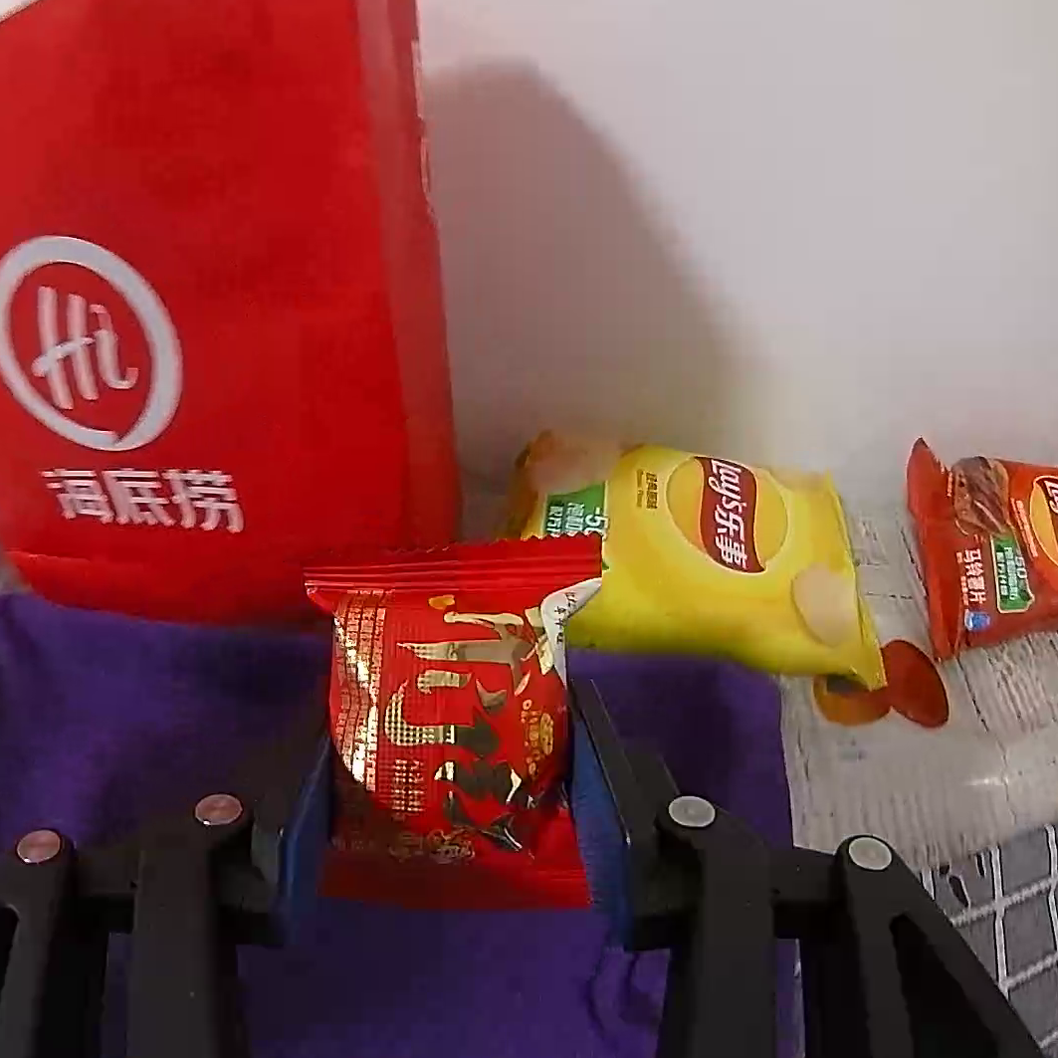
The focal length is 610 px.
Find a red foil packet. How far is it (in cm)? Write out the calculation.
Position in the image: (451, 713)
Endpoints: (330, 727), (568, 721)
Size in the image = √((568 - 330)² + (727 - 721)²) = 238 px
Physical size ≈ 4.0 cm
Distance = focal length · physical size / size in the image = 610 · 4.0 / 238 = 10.3 cm
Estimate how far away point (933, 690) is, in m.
0.230
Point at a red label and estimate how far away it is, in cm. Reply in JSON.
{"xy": [728, 484], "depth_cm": 26.7}
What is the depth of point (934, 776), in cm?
19.7
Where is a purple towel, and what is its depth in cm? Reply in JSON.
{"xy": [86, 722], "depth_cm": 22.8}
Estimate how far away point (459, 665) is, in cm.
9.8
